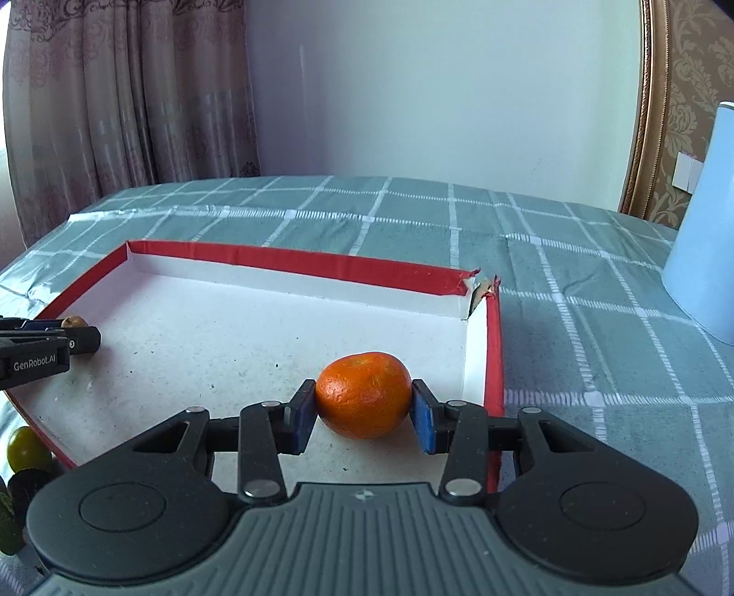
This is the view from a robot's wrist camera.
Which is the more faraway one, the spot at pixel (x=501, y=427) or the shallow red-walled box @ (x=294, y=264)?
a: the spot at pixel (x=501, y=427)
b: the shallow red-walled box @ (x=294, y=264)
b

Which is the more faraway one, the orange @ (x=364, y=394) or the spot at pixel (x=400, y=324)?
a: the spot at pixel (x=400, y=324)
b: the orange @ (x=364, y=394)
a

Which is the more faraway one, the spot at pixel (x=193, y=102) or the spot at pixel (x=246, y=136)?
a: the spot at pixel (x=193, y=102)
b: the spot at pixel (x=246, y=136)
b

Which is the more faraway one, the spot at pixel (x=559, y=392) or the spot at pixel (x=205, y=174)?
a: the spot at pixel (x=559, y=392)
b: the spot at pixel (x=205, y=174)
b

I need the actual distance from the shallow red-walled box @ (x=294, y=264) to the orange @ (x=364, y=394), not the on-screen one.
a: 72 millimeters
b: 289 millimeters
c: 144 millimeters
c

